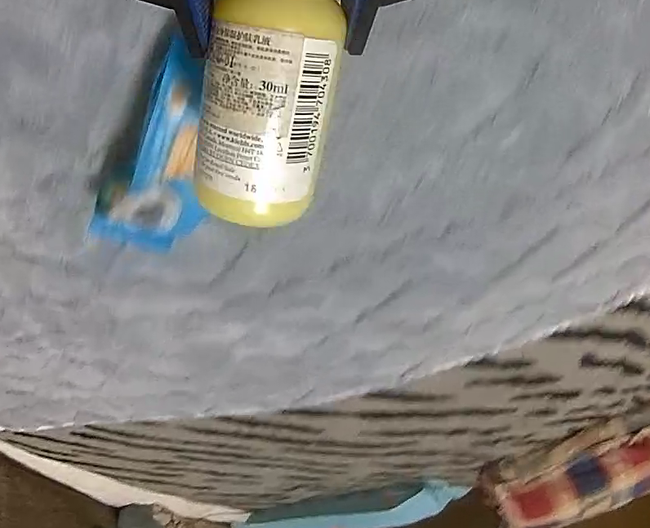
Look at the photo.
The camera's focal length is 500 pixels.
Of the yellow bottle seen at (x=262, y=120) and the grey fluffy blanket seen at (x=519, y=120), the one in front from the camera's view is the yellow bottle.
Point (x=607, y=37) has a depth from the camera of 17.3 centimetres.
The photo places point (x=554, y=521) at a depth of 103.0 centimetres.
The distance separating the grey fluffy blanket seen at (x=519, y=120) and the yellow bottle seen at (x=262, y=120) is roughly 14.8 centimetres.
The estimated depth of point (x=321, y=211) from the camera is 23.7 centimetres.
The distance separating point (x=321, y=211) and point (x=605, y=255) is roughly 22.0 centimetres.
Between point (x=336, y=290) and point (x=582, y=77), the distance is 17.8 centimetres.
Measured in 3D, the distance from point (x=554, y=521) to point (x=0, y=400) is 117.3 centimetres.
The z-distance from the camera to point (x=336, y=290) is 29.8 centimetres.
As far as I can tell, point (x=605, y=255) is 32.1 centimetres from the camera.
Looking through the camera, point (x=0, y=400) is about 46.5 centimetres away.
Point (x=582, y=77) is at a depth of 18.9 centimetres.
